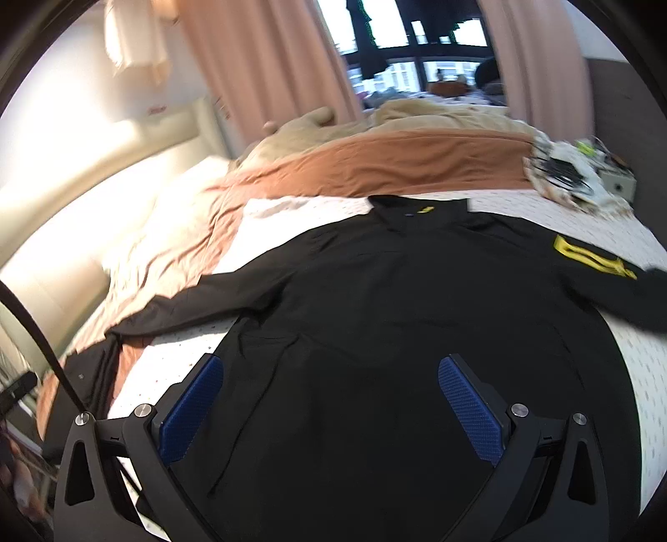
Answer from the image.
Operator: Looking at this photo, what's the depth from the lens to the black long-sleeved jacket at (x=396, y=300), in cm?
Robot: Looks like 44.5cm.
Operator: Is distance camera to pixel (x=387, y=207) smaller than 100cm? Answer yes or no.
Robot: Yes.
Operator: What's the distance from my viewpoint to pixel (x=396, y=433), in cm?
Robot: Estimated at 27.0cm.
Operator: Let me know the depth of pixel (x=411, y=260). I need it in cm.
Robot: Around 52.5cm.
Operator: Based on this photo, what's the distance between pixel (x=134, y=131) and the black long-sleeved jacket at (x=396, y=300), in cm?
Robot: roughly 152.4cm
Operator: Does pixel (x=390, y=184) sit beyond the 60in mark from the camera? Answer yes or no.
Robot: No.
